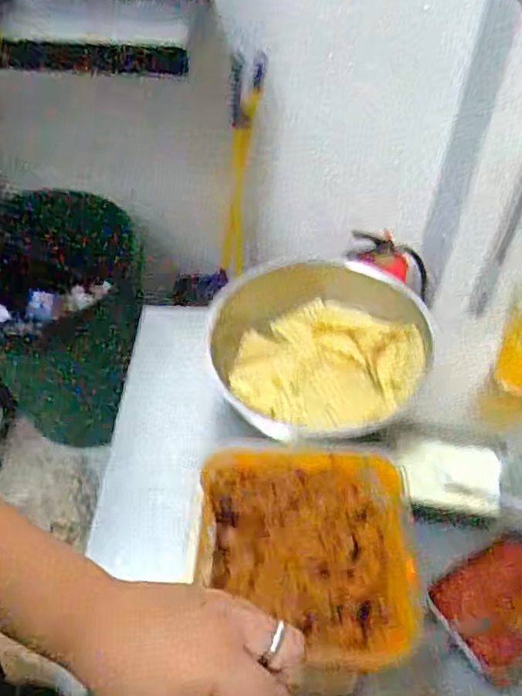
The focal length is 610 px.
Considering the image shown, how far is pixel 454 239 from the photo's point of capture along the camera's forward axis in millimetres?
1436

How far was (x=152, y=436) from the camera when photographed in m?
0.73

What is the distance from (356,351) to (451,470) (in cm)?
17.9

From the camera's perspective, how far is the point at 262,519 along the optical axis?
1.689 feet

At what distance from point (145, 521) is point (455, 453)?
1.186 feet

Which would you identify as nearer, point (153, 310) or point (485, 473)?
point (485, 473)

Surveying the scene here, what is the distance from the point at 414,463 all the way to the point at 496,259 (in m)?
0.86

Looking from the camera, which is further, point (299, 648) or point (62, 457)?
point (62, 457)

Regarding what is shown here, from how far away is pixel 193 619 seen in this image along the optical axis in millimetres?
340

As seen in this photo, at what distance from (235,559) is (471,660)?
0.23 m

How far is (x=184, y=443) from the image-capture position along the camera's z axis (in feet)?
2.31

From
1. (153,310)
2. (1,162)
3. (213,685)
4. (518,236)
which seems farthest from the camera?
(518,236)

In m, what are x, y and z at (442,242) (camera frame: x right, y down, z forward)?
(0.427, -0.246, 1.450)

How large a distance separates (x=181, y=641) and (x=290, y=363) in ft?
1.48

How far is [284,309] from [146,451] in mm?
239

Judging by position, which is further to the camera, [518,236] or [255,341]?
[518,236]

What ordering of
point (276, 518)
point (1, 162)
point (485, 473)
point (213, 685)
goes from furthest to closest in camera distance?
point (1, 162)
point (485, 473)
point (276, 518)
point (213, 685)

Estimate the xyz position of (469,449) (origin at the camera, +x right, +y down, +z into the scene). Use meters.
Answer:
(0.235, 0.116, 0.678)

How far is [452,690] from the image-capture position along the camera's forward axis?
0.51m

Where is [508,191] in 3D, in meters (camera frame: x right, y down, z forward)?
(0.521, -0.327, 1.307)

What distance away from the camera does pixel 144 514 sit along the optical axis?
2.259 ft

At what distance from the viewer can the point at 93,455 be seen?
72.6cm

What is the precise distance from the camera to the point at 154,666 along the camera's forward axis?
0.33 meters
